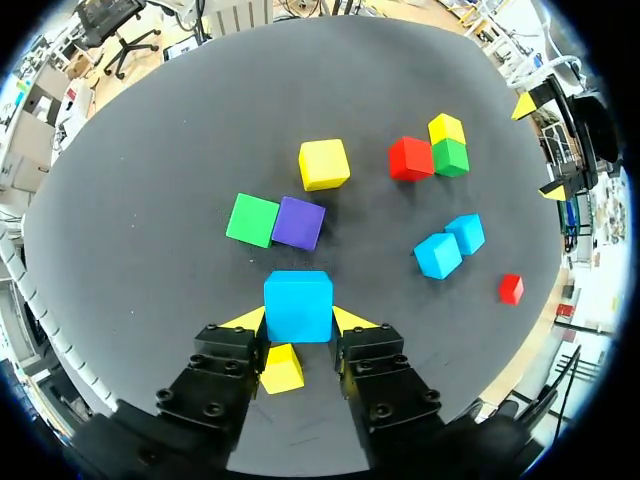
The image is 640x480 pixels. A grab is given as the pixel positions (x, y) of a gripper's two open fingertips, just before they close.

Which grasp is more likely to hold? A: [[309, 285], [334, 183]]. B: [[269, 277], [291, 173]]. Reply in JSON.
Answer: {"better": "B", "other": "blocked"}

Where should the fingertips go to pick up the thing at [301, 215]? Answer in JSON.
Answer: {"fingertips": [[273, 261], [279, 187]]}

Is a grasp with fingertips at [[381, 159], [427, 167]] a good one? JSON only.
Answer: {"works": true}

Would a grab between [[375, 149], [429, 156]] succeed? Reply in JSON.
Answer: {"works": true}

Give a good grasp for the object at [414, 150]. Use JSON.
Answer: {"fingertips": [[389, 198], [418, 136]]}

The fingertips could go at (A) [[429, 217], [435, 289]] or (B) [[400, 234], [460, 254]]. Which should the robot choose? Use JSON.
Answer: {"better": "A", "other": "blocked"}

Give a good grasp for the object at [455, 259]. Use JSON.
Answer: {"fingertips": [[427, 223], [437, 283]]}

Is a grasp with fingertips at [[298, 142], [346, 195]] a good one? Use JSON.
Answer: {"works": true}

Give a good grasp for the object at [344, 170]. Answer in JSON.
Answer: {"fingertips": [[287, 175], [351, 166]]}

